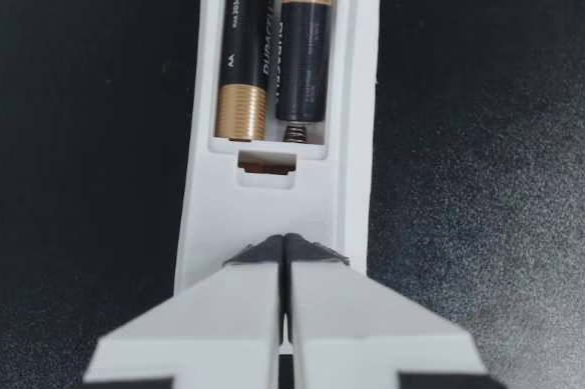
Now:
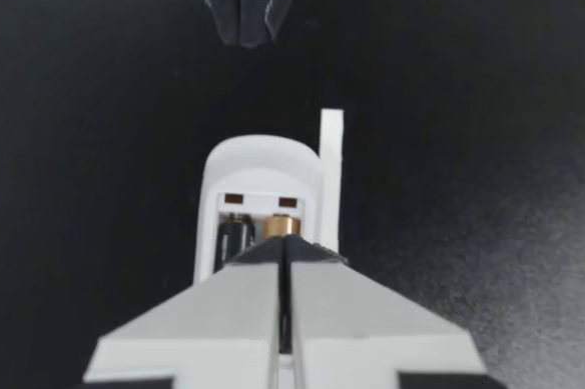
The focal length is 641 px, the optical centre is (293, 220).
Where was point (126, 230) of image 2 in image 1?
[112, 3]
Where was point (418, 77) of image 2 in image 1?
out of view
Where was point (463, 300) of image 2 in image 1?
[532, 95]
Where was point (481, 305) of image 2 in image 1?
[554, 102]
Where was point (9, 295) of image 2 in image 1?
out of view
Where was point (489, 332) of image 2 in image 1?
[562, 135]
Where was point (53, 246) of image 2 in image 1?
[21, 21]
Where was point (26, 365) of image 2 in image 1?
out of view
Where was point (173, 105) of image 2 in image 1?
out of view
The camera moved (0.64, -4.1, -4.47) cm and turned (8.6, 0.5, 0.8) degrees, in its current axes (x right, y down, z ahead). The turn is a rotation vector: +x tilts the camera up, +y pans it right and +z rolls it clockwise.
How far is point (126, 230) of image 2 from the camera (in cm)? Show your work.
Same point in image 1: (112, 3)
Lens distortion: small
Corrected for the turn = (112, 3) rotated by (-8.6, -0.5, -0.8) degrees = (111, 108)
Shift in y = 108 − 230 = -122 px
Pixels from centre = 108 − 220 = -112 px
Depth = (focal length × move down − pixels from centre × move ahead) ÷ shift = (641 × (-4.1) − (-112) × (-4.47)) ÷ (-122) = (-2628.1 − 500.64) ÷ (-122) = -3128.74 ÷ (-122) = 25.6 cm
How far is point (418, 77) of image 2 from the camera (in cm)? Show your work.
Same point in image 1: out of view, so can't triangulate
Depth ≈ 27.0 cm
